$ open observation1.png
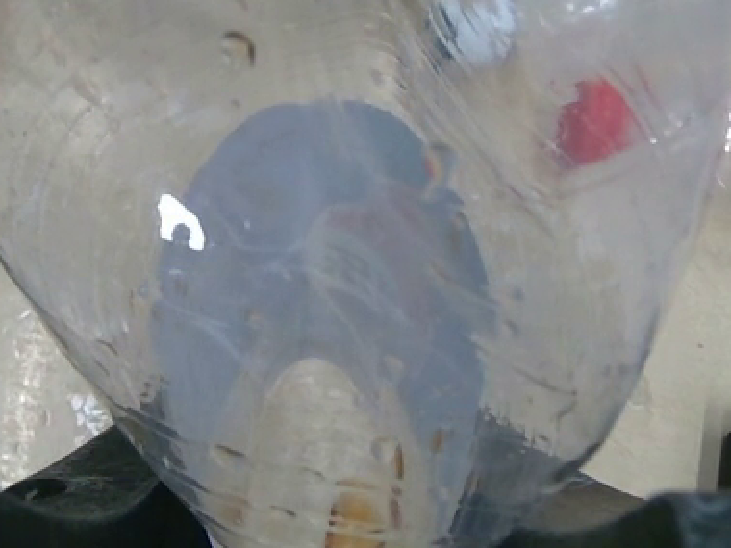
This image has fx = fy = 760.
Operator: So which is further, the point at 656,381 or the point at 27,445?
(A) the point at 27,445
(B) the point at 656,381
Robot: B
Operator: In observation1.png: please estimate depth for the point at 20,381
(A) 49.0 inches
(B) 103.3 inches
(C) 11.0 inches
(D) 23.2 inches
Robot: C
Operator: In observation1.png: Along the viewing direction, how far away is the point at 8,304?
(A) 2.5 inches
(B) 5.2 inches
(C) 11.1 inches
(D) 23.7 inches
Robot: C
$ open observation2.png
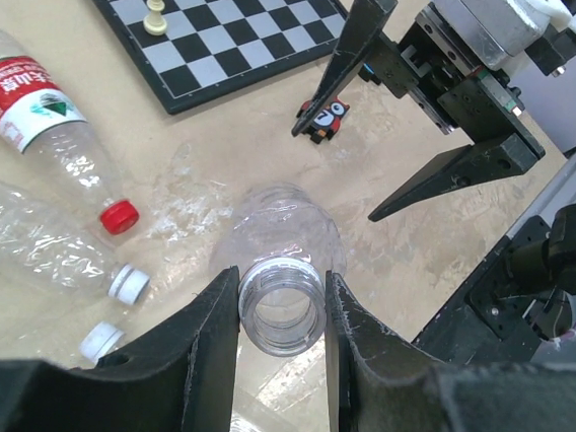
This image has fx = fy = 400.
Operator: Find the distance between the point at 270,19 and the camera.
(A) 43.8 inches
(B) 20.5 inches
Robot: B
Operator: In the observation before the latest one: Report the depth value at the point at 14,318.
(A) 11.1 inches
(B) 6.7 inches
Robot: A
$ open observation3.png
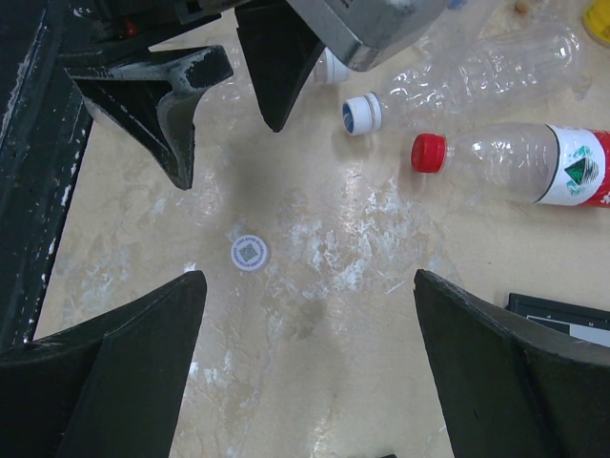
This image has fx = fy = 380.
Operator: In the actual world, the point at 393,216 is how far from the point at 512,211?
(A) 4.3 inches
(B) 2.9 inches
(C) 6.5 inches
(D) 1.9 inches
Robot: A
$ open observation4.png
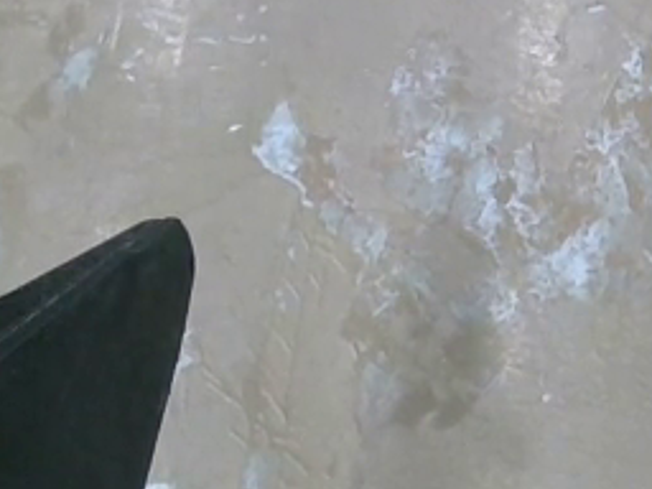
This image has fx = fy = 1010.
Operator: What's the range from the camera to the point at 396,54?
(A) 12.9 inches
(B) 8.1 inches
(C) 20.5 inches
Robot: A
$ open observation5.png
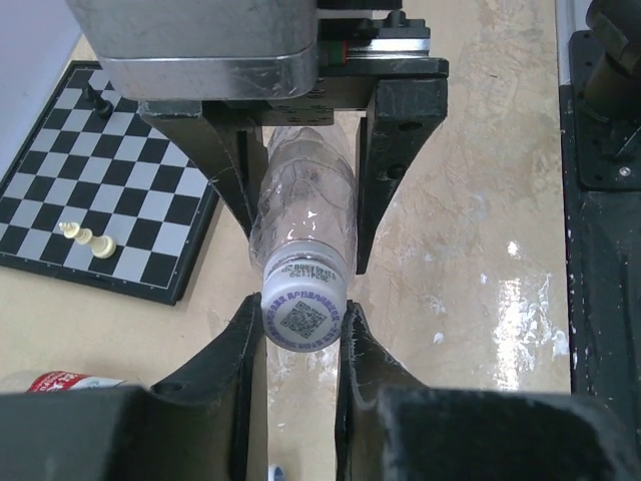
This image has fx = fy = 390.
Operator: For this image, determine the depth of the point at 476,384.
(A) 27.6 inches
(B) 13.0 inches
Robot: B
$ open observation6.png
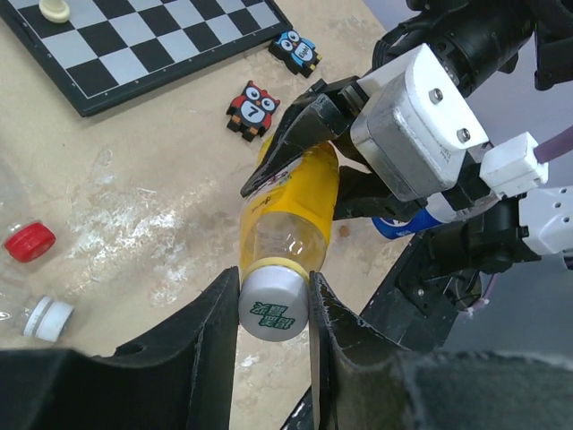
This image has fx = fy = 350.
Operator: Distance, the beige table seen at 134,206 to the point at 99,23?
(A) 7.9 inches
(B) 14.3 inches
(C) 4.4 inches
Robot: A
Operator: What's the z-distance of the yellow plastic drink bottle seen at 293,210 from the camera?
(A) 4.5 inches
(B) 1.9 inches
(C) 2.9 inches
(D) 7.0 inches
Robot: D
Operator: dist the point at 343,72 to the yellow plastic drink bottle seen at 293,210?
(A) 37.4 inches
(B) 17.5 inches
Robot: B
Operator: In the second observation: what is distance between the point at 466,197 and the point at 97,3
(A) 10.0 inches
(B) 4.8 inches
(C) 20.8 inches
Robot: C
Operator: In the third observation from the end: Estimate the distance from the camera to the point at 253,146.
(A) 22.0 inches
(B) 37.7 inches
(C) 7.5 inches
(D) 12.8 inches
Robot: D
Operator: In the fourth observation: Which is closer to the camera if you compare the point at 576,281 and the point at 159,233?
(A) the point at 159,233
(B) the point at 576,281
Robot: A
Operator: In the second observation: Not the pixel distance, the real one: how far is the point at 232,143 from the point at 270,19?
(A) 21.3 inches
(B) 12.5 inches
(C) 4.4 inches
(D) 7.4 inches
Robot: D
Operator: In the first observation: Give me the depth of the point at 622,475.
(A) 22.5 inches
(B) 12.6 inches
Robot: B
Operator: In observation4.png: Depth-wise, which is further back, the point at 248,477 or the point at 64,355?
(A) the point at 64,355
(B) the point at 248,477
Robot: B
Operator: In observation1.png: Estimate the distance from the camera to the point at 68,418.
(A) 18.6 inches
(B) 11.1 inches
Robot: B
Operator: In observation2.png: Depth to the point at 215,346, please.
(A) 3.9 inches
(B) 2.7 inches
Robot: A
